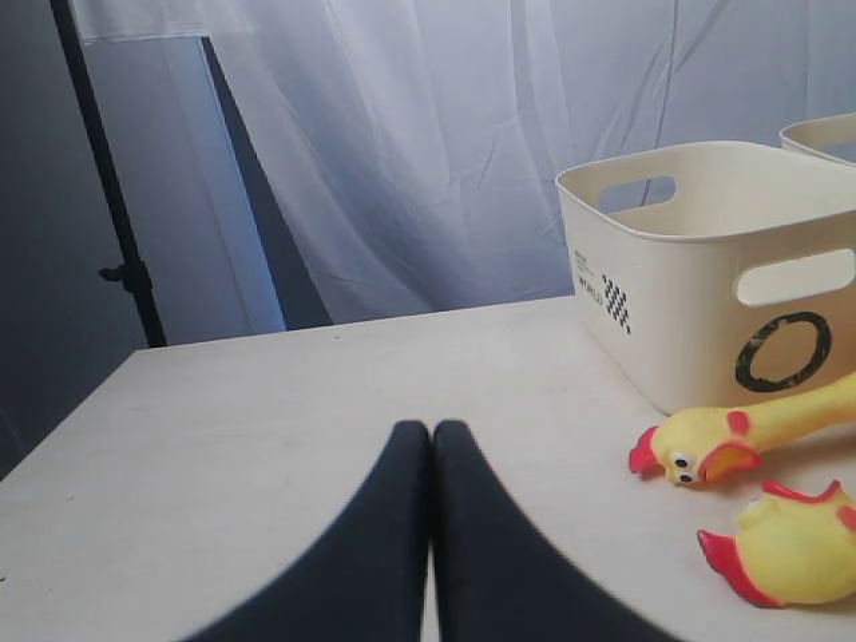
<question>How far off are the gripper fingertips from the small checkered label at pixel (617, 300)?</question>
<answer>About 15.2 inches</answer>
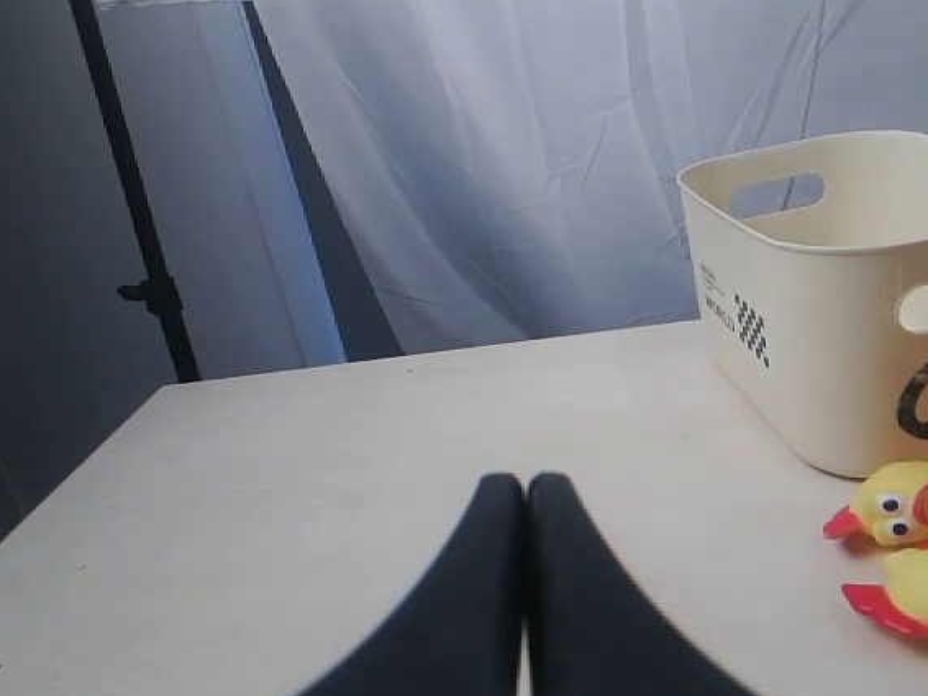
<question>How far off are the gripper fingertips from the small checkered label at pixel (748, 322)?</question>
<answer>About 15.5 inches</answer>
